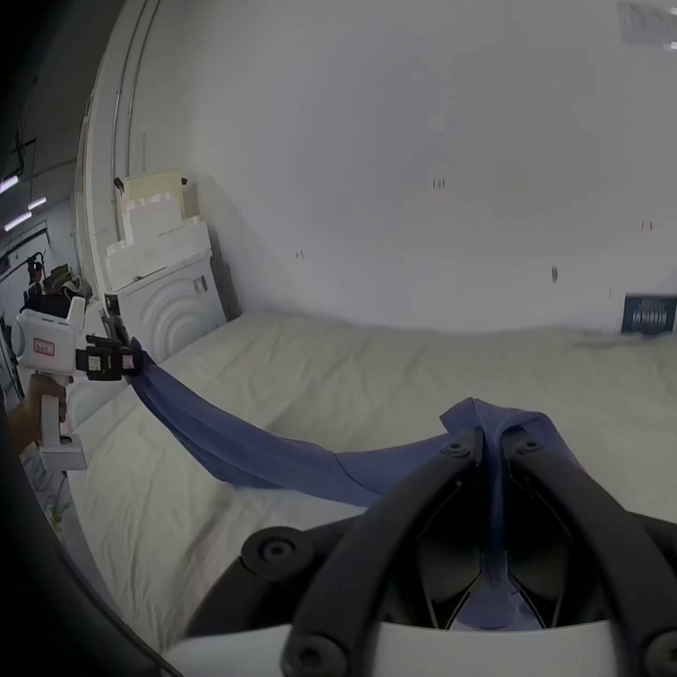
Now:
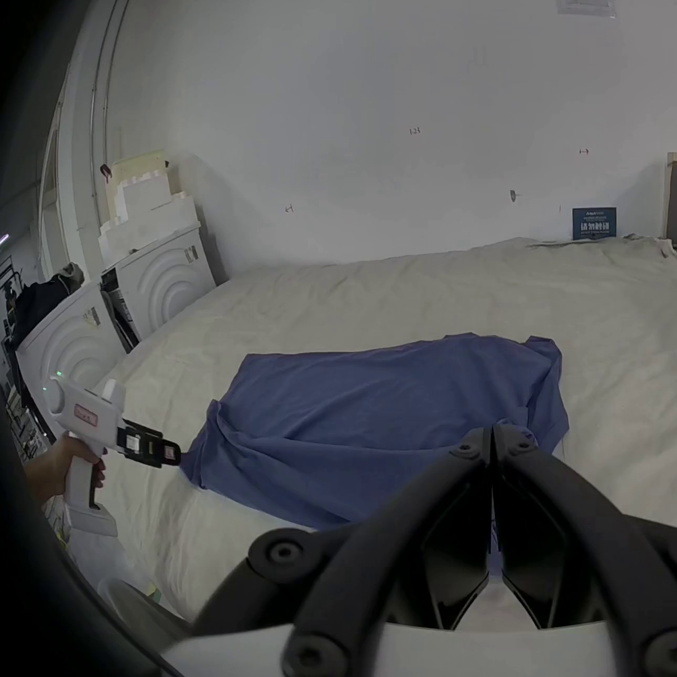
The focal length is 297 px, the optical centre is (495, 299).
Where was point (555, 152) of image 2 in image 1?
[611, 224]
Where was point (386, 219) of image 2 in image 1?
[403, 284]
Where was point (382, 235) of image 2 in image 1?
[398, 302]
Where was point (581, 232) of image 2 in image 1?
[632, 323]
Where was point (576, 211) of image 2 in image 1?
[629, 298]
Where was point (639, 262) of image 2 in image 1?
out of view
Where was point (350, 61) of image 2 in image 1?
[369, 91]
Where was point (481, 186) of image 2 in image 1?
[516, 260]
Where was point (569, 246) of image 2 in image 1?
[616, 347]
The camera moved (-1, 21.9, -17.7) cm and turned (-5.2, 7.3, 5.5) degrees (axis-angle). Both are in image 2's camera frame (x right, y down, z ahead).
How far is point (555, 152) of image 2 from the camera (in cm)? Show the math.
Match in image 1: (611, 224)
Lens distortion: too large to triangulate
Depth: about 98.4 cm
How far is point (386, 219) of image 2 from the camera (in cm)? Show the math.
Match in image 1: (403, 284)
Lens distortion: too large to triangulate
Depth: about 110.9 cm
